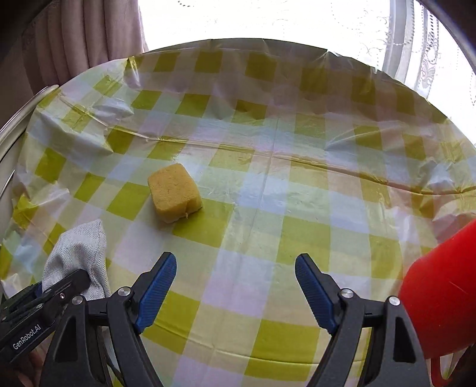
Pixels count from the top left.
The brown sponge has a width of 49 mm.
The camera is separated from the brown sponge by 181 mm.
